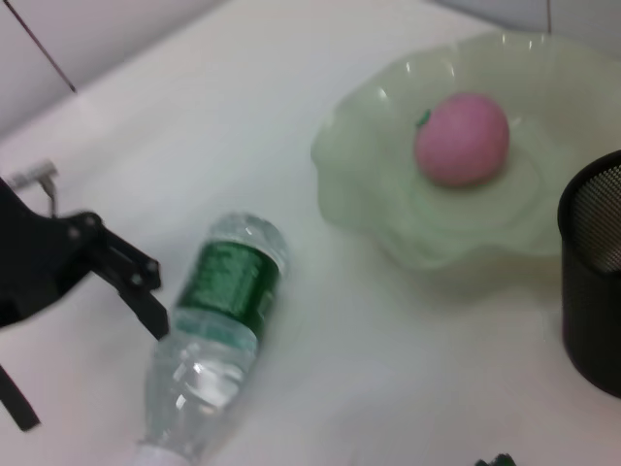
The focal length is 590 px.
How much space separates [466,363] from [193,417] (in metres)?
0.162

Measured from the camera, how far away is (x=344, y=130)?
17.32 inches

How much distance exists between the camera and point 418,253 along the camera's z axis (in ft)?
1.316

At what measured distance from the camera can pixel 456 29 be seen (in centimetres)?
56.3

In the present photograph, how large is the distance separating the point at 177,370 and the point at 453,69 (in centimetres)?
29.9

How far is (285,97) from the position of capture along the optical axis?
1.904 ft

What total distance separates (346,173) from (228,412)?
0.182 metres

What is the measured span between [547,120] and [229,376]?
0.931ft

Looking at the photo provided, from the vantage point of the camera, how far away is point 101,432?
388 mm

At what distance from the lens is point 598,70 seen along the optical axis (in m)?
0.387

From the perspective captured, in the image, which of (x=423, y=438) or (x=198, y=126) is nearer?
(x=423, y=438)

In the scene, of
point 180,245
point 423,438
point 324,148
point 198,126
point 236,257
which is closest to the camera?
point 423,438

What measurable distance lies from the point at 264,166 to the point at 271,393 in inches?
8.68

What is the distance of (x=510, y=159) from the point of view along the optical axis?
0.427 meters

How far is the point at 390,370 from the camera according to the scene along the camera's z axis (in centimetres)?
35.3

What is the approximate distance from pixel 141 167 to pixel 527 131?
1.170 feet

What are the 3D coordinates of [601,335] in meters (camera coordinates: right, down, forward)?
(0.131, 0.047, 0.274)

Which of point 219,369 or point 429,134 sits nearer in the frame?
point 219,369

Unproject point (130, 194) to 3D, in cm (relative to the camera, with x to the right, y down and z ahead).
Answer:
(-17.5, -3.7, 55.3)

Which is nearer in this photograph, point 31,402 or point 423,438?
point 423,438

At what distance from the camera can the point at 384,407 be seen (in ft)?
1.113

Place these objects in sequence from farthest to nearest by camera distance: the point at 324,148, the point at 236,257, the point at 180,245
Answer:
the point at 180,245, the point at 324,148, the point at 236,257

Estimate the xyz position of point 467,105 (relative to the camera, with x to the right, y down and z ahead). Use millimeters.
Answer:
(101, -87, 399)
